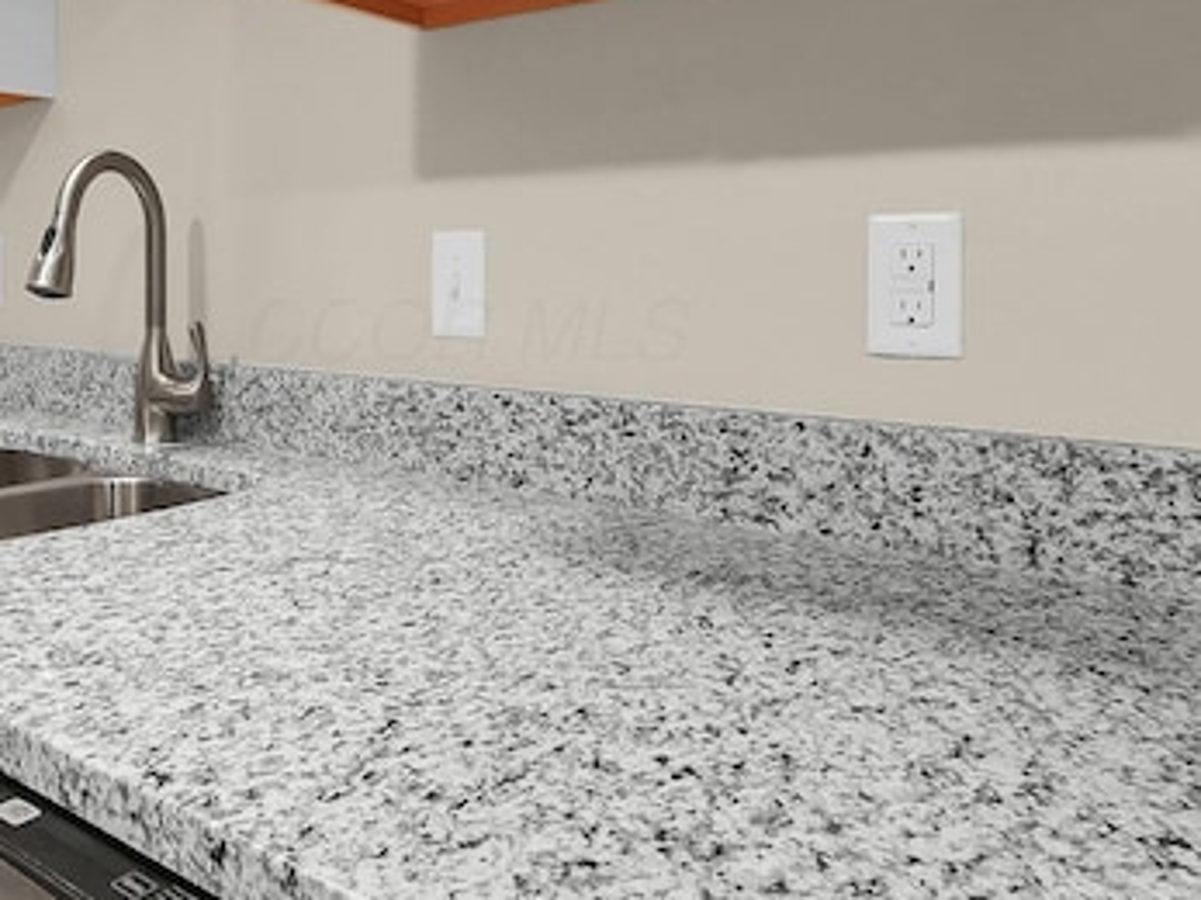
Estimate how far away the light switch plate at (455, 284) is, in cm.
127.8
